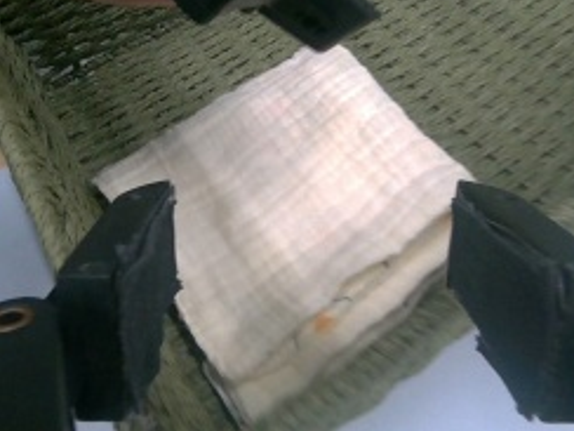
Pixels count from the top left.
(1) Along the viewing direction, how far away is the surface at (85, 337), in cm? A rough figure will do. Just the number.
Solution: 7
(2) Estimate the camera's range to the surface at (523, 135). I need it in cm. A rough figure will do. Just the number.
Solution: 27
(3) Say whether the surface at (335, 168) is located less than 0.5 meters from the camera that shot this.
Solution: yes
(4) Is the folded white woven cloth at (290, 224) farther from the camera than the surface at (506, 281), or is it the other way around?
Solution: folded white woven cloth at (290, 224)
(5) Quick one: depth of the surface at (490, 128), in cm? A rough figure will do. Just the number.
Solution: 28
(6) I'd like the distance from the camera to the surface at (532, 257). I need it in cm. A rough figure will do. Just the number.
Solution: 7
